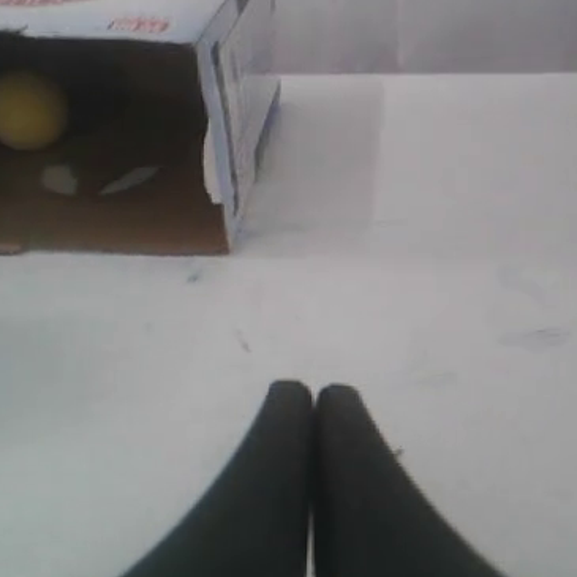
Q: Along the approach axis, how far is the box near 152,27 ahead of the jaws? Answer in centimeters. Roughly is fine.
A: 32 cm
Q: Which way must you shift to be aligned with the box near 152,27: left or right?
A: left
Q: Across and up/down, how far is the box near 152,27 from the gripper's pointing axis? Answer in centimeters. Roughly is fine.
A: 8 cm left; 3 cm up
